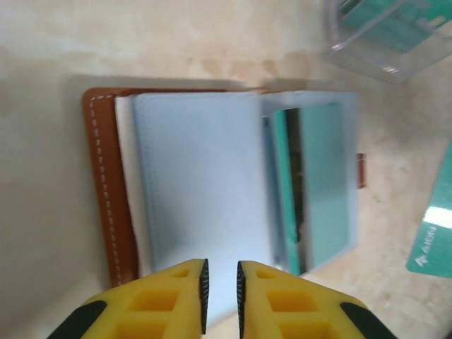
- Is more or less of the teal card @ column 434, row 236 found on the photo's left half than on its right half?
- less
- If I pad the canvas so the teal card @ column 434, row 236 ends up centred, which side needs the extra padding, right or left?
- right
